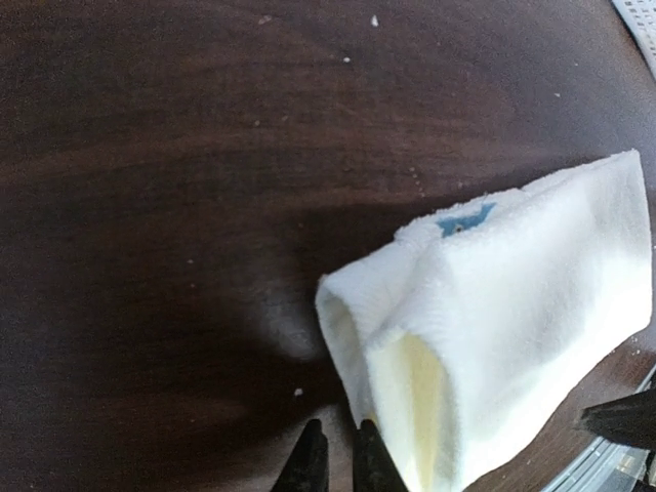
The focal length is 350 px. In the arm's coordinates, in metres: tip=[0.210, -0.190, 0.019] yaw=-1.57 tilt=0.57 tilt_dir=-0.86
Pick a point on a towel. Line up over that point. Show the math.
Towel: at (482, 267)
Where the gripper would land: (321, 413)
Offset right in the picture ≈ 0.047 m
Offset up in the picture ≈ 0.049 m
Picture right, in the arm's axes = (cos(yaw), sin(yaw)) = (cos(-1.57), sin(-1.57)) = (0.001, -1.000)
Picture up, in the arm's axes = (-sin(yaw), cos(yaw)) = (1.000, 0.001)
Move = offset right × picture right + offset up × picture up = 0.047 × (0.001, -1.000) + 0.049 × (1.000, 0.001) = (0.049, -0.047) m
Target = tip + move = (0.210, -0.190) + (0.049, -0.047) = (0.259, -0.237) m
Length of the move = √(0.049² + (-0.047)²) = 0.068 m
Lined up already (within 0.02 m)? 0.068 ≥ 0.02, so no
